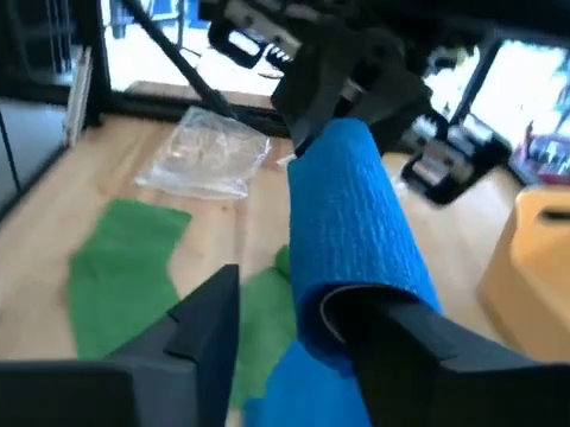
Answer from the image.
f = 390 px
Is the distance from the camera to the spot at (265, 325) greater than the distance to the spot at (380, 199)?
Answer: yes
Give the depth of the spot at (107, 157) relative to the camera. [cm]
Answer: 54.0cm.
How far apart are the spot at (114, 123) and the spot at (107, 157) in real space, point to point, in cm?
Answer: ~10.7cm
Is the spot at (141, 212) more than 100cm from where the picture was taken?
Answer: no
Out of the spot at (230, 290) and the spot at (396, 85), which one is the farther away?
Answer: The spot at (396, 85) sits farther back.
